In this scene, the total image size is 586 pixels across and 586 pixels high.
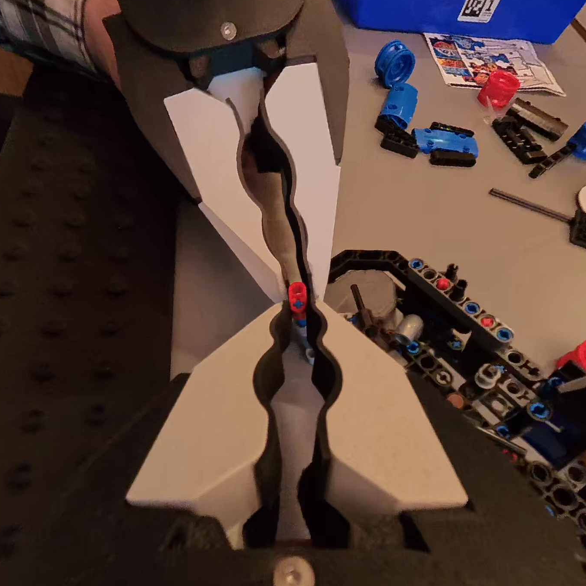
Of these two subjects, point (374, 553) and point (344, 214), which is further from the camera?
point (344, 214)

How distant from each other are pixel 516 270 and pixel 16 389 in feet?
1.00

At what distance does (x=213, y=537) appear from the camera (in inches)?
2.06

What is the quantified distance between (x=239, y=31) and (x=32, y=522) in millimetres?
201

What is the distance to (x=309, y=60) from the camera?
15.8 centimetres

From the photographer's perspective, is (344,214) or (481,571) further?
(344,214)

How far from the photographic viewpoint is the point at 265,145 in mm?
175

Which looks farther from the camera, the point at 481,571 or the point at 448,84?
the point at 448,84

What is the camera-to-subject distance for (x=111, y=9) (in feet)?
0.67

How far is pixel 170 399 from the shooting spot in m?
0.08

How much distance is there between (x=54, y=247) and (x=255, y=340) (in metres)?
0.14

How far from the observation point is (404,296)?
171 mm

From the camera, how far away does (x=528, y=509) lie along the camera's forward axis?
0.187 feet

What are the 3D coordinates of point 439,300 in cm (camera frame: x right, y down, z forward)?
(6.5, 0.5, 15.5)

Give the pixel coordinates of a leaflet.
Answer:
(489, 64)

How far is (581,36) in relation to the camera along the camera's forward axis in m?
0.51

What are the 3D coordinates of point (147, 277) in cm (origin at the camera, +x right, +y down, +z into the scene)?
(-7.8, -0.6, 18.9)

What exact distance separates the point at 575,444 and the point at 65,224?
0.25 metres

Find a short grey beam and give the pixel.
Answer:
(310, 353)
